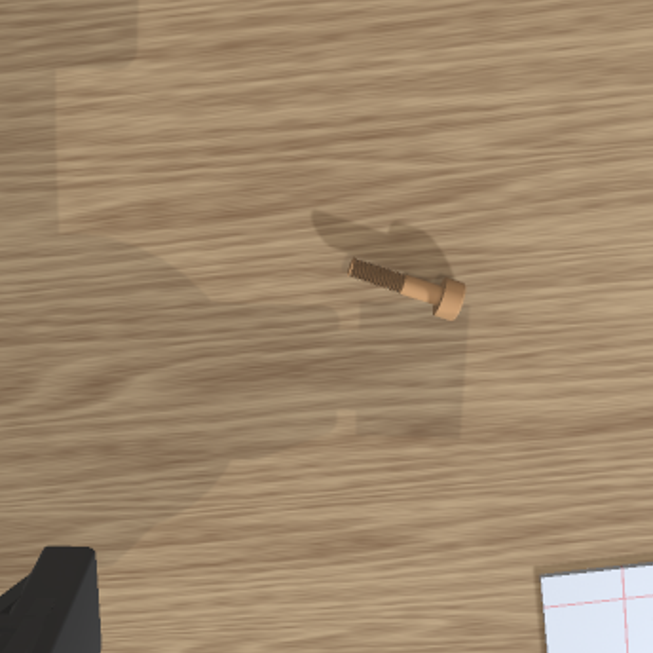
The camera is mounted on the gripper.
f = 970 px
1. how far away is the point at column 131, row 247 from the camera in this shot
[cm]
23.4
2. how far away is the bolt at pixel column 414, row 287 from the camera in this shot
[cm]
22.8
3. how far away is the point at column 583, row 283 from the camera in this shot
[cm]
23.4
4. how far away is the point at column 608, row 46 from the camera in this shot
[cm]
21.7
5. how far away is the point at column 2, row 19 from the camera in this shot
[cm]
21.8
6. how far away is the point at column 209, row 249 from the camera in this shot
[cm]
23.3
